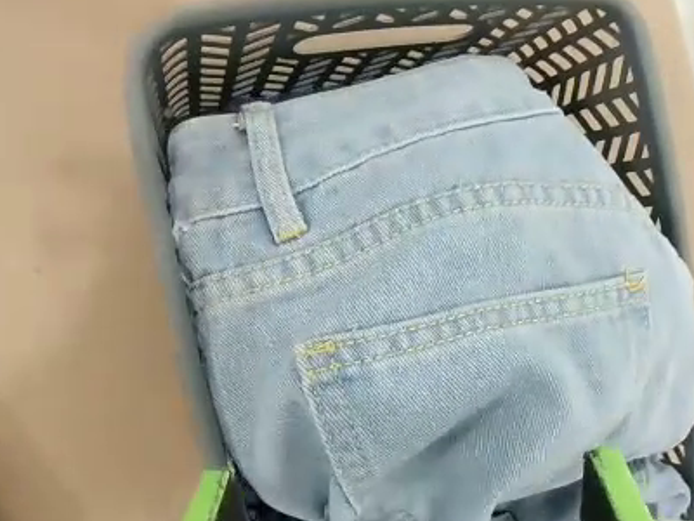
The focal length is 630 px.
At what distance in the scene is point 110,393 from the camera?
307mm

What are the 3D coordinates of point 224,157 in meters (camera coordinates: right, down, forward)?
(-0.044, -0.037, 0.222)

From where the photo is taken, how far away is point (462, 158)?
0.221m

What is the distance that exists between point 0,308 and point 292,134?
0.600ft

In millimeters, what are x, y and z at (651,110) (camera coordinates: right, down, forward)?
(138, -69, 257)

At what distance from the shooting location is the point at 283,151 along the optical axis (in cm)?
22.7

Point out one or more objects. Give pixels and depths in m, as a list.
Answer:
- shorts (427, 337): 0.187 m

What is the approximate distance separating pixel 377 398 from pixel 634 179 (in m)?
0.177

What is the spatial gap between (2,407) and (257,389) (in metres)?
0.181

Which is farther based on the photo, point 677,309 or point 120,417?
point 120,417

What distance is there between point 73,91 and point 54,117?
1.7 cm

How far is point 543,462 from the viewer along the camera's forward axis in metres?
0.191

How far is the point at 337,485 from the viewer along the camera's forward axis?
0.190 metres

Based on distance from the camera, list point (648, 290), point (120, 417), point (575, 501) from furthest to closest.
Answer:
point (120, 417) > point (575, 501) > point (648, 290)

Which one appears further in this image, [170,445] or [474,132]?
[170,445]

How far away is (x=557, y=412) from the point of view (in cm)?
18.7

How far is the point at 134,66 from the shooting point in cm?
19.2

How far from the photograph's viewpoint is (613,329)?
20.0 centimetres
